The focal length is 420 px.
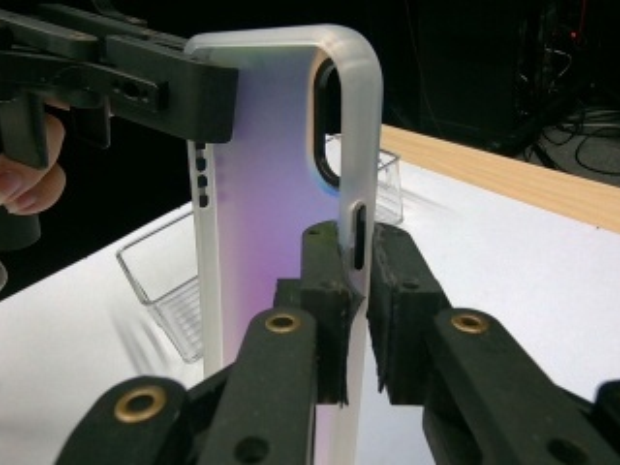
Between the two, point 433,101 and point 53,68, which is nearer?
point 53,68

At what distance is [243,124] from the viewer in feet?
0.338

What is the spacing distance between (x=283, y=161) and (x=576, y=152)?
1821mm

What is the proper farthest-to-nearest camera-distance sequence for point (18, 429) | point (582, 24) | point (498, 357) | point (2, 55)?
point (582, 24)
point (18, 429)
point (2, 55)
point (498, 357)

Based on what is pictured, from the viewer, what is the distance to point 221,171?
11.6cm

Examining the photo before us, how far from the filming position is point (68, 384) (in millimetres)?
359

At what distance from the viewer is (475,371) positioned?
0.192 ft

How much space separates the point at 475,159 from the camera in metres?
0.527

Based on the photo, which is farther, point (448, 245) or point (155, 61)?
point (448, 245)

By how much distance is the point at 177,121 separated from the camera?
12.4cm

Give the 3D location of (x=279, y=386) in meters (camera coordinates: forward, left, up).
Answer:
(0.055, 0.004, -0.020)

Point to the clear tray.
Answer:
(165,281)

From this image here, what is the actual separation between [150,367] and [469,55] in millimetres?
1467

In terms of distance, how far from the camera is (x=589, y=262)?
33.1cm

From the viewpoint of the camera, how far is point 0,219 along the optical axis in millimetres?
184

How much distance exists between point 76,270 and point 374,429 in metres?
0.397

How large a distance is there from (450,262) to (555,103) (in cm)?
164.9

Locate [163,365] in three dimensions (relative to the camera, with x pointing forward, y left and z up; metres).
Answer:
(0.350, 0.121, -0.110)
